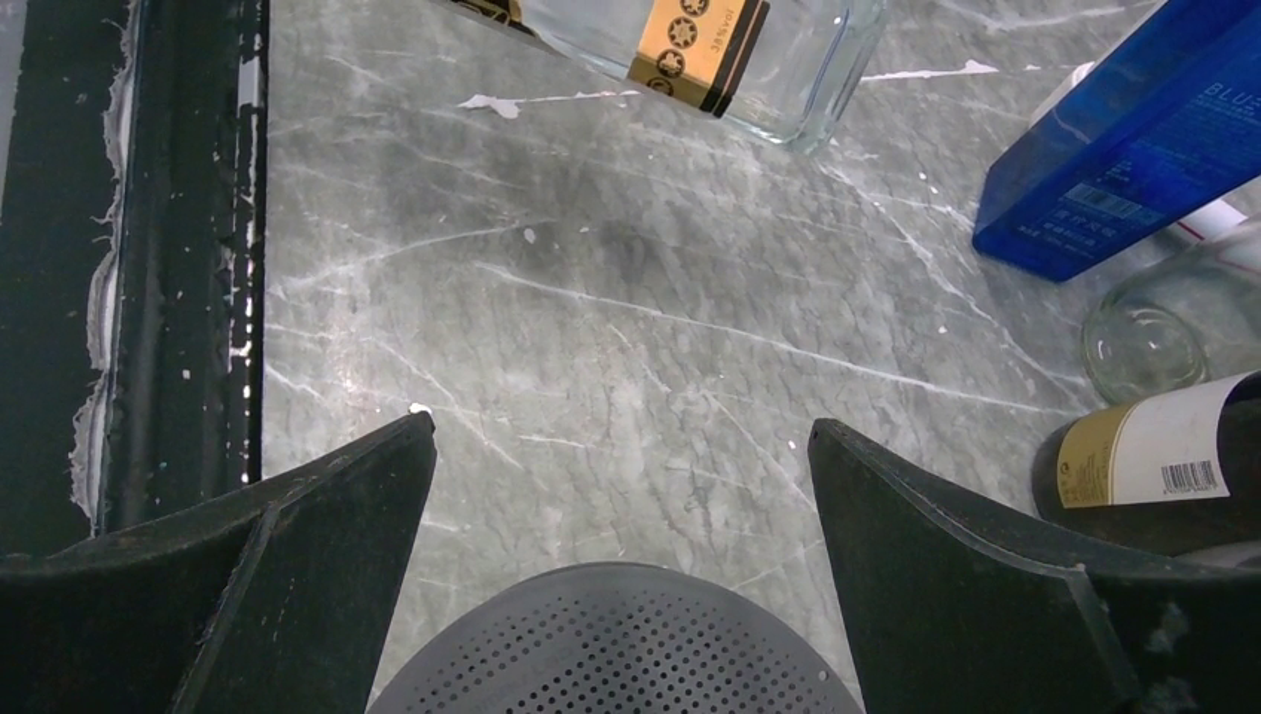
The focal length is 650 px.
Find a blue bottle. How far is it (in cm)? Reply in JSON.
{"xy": [1130, 149], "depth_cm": 26.2}
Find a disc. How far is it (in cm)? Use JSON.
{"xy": [617, 655], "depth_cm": 22.6}
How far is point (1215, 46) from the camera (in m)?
0.22
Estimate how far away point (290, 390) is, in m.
0.31
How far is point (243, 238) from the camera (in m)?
0.33
